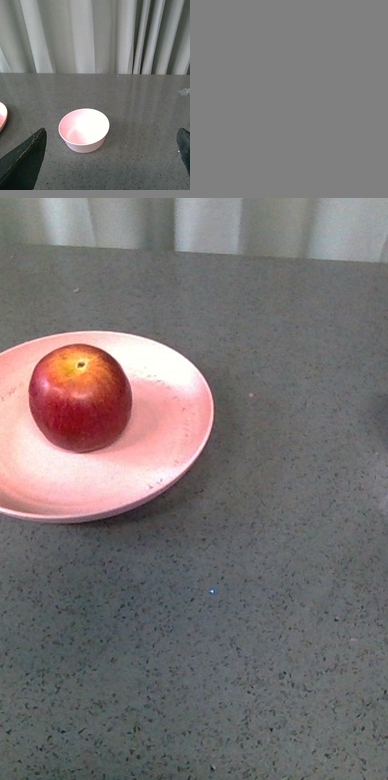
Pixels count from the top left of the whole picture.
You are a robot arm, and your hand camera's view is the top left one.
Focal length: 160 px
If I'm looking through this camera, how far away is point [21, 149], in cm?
7.7 centimetres.
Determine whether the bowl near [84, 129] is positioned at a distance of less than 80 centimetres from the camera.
Yes.
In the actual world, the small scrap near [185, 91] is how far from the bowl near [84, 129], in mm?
407 millimetres.
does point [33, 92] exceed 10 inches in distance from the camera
Yes.
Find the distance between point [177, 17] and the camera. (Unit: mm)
542 millimetres.
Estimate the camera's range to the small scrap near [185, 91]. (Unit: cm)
57.2 centimetres.
